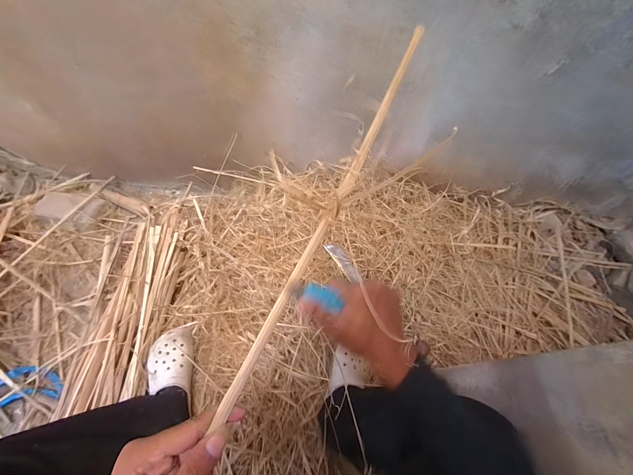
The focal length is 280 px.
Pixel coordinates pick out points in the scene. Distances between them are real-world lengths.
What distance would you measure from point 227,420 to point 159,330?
63.2 cm

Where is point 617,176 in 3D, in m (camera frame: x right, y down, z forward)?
(0.873, -0.176, 0.800)

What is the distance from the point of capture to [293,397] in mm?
686

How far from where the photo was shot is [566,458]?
29.2 centimetres

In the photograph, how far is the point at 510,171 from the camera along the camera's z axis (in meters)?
0.81

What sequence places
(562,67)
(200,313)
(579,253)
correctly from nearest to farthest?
(562,67), (200,313), (579,253)

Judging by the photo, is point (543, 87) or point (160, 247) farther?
point (160, 247)

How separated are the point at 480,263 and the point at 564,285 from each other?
236 mm

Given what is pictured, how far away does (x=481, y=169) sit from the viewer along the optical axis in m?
0.82

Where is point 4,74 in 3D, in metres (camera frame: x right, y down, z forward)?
(-0.800, -0.418, 0.707)

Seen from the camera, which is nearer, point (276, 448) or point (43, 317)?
point (276, 448)

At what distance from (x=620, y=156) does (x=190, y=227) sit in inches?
48.26

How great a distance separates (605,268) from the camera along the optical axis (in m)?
0.81

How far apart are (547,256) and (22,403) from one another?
1.51 meters

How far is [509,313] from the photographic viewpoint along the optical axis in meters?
0.79

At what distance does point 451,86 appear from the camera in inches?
25.08

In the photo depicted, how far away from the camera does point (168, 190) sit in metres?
1.03

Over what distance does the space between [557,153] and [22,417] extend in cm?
154.2

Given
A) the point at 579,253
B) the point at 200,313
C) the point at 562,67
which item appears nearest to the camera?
the point at 562,67

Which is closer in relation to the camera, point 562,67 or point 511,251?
point 562,67

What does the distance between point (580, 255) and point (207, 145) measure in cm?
119.2

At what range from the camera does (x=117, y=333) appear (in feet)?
2.33

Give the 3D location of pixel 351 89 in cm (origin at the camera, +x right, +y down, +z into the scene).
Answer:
(8.4, -35.5, 65.9)
